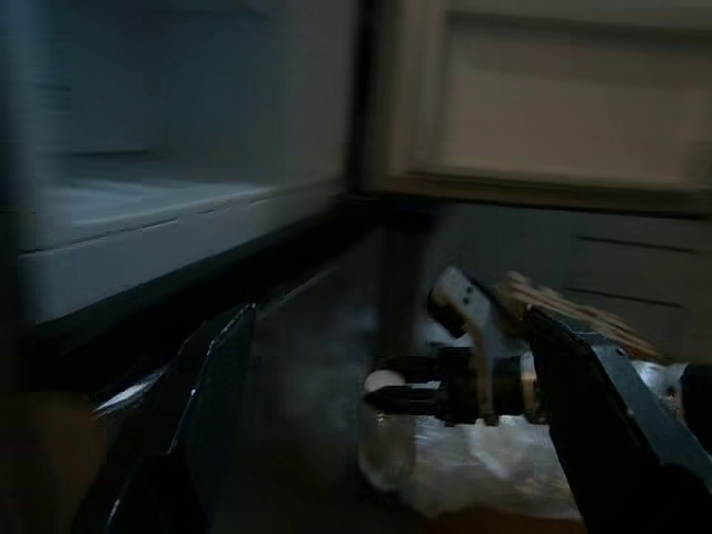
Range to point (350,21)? 587 millimetres.
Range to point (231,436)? 83 millimetres.
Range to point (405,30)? 556 millimetres.
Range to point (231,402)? 86 millimetres.
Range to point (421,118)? 589 millimetres.
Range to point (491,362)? 396 millimetres.
